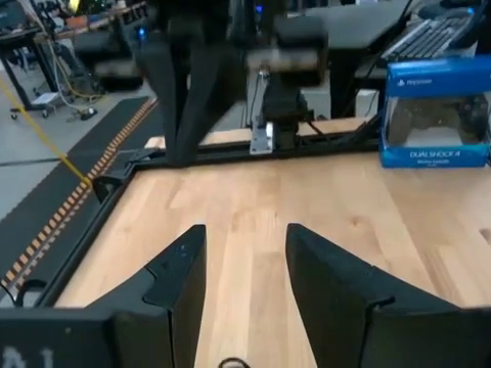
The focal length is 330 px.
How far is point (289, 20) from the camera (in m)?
0.203
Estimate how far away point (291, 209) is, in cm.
59.3
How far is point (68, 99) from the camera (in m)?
4.306
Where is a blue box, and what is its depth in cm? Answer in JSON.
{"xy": [446, 92], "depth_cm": 54.0}
